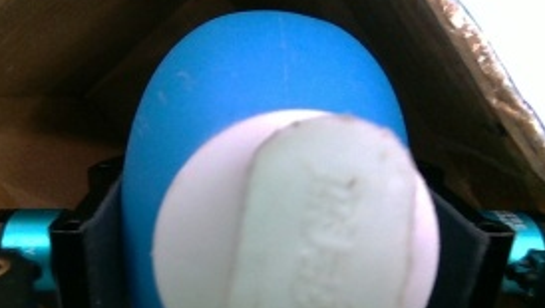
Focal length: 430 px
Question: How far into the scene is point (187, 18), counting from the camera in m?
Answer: Roughly 0.233 m.

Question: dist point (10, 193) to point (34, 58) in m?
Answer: Roughly 0.053 m.

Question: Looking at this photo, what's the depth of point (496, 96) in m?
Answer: Roughly 0.077 m.

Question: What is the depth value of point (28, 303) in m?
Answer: Roughly 0.058 m.

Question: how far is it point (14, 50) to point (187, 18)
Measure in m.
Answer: Roughly 0.131 m.

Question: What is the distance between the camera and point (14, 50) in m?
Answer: Roughly 0.113 m.

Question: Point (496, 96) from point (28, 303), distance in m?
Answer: Roughly 0.081 m.

